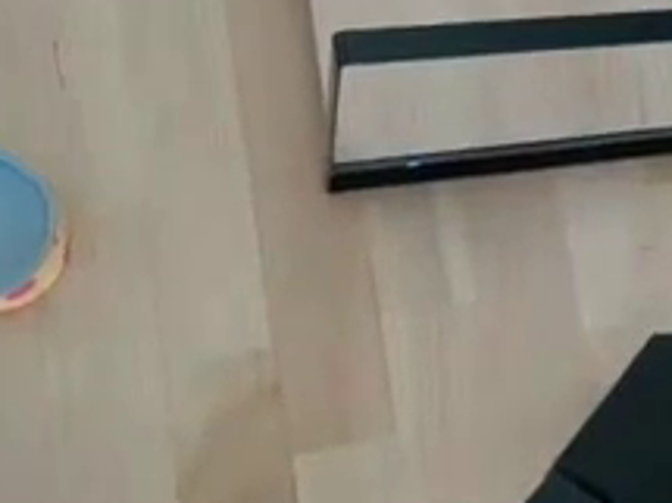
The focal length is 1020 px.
From the lens, point <123, 398> is about 46.3 centimeters away.
Point <179, 117> appears at a camera distance of 48.6 centimeters.
From the viewpoint of this photo, point <20, 407> is 46.1 centimeters away.
Point <495, 445> appears at a camera distance of 46.2 centimeters.
Relative to the camera, point <20, 292> sits at a depth of 44.8 centimeters.
Measured in 3D, the distance from point <495, 445> to point <292, 273> is 12.0 centimeters.
Looking through the camera, point <60, 307> is about 47.0 centimeters away.
